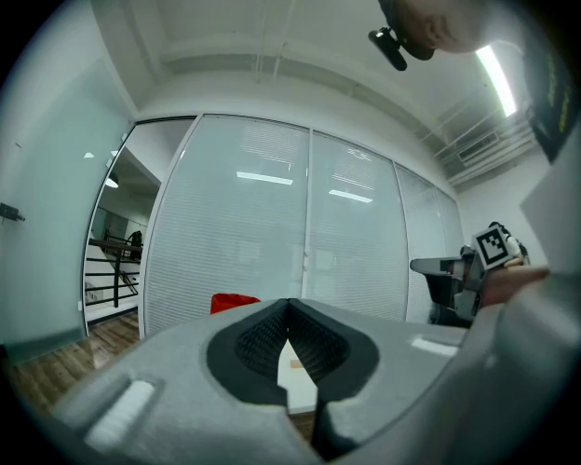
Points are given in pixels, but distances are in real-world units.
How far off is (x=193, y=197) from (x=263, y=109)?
3.425ft

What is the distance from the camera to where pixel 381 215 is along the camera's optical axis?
3.662 feet

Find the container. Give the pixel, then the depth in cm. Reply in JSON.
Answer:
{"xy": [236, 302], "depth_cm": 48.0}

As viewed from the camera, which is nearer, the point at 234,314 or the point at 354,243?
the point at 234,314

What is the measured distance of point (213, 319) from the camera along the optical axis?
0.198 feet

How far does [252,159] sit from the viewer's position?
970mm

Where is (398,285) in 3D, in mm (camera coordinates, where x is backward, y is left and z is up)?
(-1025, -958, -475)

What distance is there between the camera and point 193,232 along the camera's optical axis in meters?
0.794

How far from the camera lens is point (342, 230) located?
39.61 inches

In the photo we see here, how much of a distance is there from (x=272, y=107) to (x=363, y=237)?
4.826 feet

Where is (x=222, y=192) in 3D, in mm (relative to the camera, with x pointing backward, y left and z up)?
(-880, 468, 274)

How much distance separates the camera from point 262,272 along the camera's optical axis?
2.765 ft

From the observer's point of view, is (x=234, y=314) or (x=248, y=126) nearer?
(x=234, y=314)

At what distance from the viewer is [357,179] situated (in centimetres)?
113.5

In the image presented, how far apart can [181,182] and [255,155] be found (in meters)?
0.593

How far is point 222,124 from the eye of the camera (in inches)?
38.40

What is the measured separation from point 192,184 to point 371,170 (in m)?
1.552

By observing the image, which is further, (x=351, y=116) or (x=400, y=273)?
(x=351, y=116)
